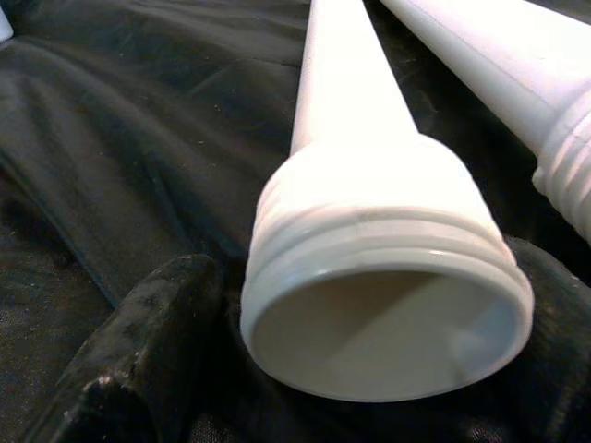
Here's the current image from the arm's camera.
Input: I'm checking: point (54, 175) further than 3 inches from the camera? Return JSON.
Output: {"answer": true}
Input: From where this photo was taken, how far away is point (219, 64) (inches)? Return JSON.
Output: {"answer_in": 6.8}
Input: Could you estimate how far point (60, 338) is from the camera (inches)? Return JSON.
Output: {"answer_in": 3.5}
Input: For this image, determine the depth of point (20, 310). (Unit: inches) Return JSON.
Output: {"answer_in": 3.7}
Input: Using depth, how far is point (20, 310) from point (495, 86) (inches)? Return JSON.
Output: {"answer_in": 5.8}
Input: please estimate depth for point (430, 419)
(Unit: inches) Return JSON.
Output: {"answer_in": 2.9}
